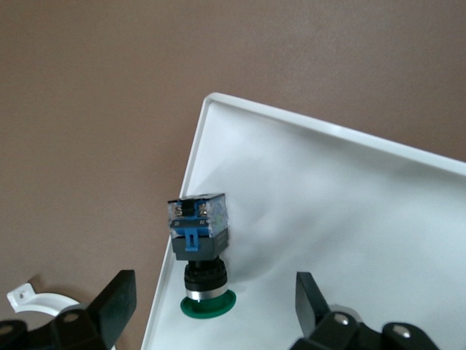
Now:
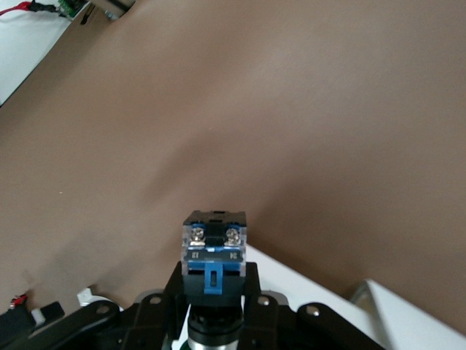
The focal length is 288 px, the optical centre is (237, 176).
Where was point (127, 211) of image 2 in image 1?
[63, 140]
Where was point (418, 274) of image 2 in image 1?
out of view
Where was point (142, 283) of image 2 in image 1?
[107, 258]
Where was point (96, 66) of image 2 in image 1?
out of view
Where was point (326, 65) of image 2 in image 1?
out of view
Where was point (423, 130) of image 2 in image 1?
out of view
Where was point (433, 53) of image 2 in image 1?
out of view
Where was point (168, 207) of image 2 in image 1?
[127, 117]
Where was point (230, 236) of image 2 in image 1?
moved
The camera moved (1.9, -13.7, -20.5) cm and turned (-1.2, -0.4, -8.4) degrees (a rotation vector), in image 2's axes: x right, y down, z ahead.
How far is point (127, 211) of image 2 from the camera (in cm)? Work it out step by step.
Match in image 1: (63, 140)
Lens distortion: small
Corrected for the turn = (63, 140) rotated by (1.2, 0.4, 8.4) degrees = (73, 109)
Disparity in y = 109 - 211 = -102 px
Pixels from centre = 109 - 176 = -67 px
Depth = (focal length · move down - pixels from centre · move ahead) / disparity = (288 · (-13.7) - (-67) · (-20.5)) / (-102) = (-3945.6 - 1373.5) / (-102) = -5319.1 / (-102) = 52.1 cm
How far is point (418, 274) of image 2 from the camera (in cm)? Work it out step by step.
Match in image 1: out of view, so can't triangulate
Depth by eye ≈ 42.1 cm
